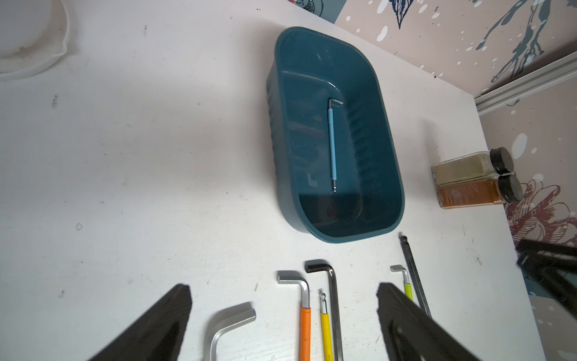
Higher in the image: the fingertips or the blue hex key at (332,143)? The blue hex key at (332,143).
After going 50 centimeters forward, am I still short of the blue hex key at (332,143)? No.
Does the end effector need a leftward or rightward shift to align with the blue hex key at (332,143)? Right.
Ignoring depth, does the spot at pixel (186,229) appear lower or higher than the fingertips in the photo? Higher.
